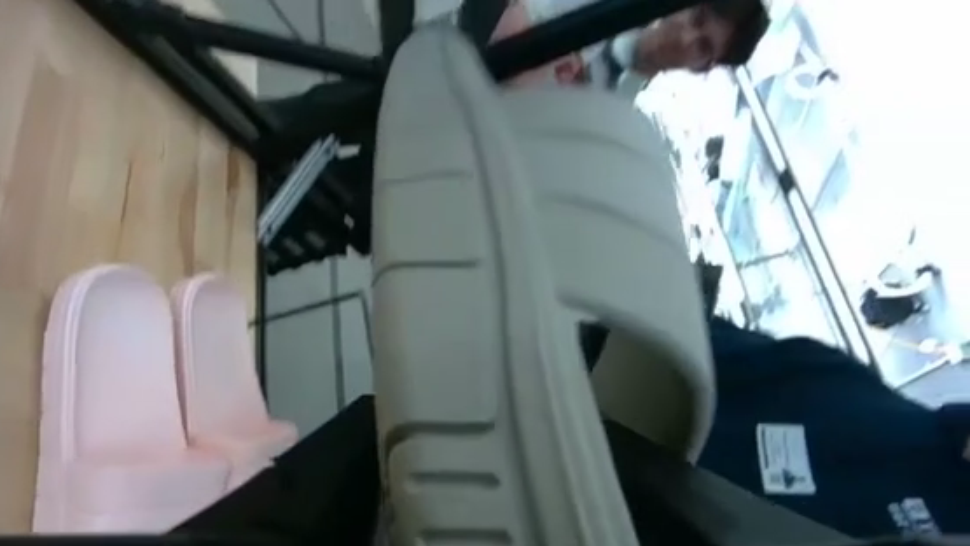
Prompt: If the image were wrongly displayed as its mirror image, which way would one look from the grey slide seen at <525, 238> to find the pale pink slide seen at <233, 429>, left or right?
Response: Right

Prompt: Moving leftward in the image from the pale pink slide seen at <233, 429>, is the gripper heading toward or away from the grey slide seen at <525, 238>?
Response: Away from

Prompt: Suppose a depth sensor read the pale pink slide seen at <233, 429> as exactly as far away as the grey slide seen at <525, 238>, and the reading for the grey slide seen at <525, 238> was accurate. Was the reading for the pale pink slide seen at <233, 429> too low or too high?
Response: Too low

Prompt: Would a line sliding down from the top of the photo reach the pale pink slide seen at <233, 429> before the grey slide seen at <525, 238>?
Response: No

